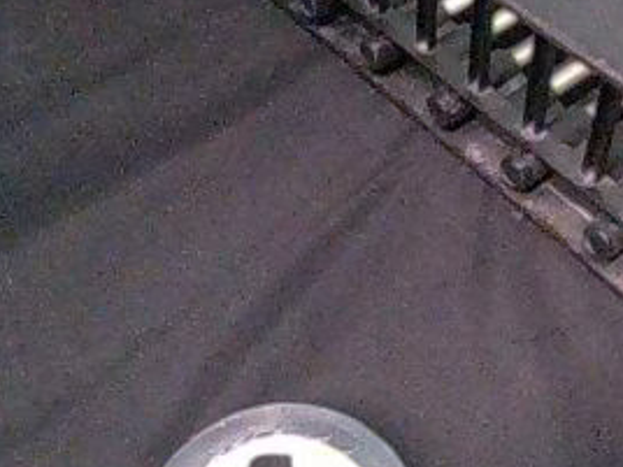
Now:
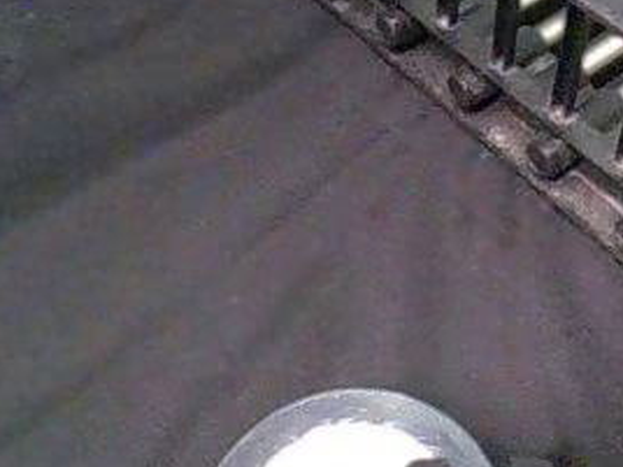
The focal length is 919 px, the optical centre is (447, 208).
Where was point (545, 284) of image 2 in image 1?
[519, 288]
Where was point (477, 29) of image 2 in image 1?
[454, 52]
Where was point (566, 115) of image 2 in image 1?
[536, 131]
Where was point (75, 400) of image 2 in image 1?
[84, 401]
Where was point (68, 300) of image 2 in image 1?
[75, 309]
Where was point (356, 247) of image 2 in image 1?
[344, 256]
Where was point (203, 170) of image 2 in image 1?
[199, 187]
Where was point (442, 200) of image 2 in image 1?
[423, 212]
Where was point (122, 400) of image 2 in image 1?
[127, 400]
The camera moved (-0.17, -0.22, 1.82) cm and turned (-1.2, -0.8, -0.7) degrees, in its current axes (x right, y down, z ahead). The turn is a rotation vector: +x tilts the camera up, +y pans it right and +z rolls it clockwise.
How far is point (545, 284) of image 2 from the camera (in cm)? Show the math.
Match in image 1: (519, 288)
Lens distortion: small
With the camera's turn undone = (519, 288) rotated by (1.2, 0.8, 0.7) degrees = (531, 270)
Shift in x = 531 - 545 = -14 px
Pixels from centre = 531 - 447 = 84 px
Depth = (focal length * move right - pixels from centre * move ahead) / shift = (919 * (-0.17) - 84 * 1.82) / (-14) = (-156.23 - 152.88) / (-14) = -309.11 / (-14) = 22.1 cm
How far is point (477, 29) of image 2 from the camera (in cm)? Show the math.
Match in image 1: (454, 52)
Lens distortion: small
With the camera's turn undone = (454, 52) rotated by (1.2, 0.8, 0.7) degrees = (469, 32)
Shift in x = 469 - 477 = -8 px, too small to triangulate
Depth by eye: about 25.2 cm
